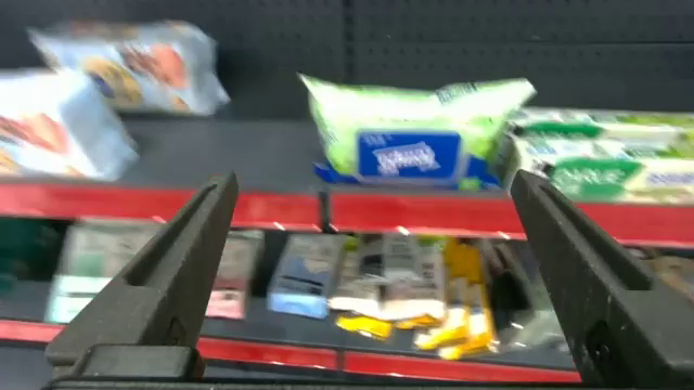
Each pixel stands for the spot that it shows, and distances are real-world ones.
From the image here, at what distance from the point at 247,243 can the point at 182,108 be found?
1.285 ft

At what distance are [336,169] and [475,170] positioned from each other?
13.8 cm

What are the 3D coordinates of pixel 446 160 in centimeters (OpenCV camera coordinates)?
(9.6, -3.6, 34.4)

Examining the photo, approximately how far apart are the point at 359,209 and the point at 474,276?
1.418ft

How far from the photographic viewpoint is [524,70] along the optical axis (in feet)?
1.89

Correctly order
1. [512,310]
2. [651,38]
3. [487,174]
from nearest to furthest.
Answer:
[487,174], [651,38], [512,310]

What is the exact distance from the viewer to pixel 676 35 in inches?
20.75

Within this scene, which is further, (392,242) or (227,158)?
(392,242)

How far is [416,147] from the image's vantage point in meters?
0.34

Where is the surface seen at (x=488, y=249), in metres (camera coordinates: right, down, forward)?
(0.301, 0.108, 0.758)

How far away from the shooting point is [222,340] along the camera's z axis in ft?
2.34

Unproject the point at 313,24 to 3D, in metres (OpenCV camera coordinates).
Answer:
(-0.049, -0.277, 0.571)

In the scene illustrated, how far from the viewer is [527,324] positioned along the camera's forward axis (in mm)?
643

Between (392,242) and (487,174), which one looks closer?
(487,174)

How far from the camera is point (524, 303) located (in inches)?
26.29

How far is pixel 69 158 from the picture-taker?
1.318ft

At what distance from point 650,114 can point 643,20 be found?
0.24 meters

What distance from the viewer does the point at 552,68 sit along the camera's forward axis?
568mm

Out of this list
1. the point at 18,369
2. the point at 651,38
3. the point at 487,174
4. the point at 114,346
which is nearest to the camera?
the point at 114,346

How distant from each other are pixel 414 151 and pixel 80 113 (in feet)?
1.15

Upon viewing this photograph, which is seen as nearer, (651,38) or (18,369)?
(651,38)

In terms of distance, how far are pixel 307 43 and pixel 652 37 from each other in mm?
515

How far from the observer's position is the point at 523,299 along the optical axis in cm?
67.3
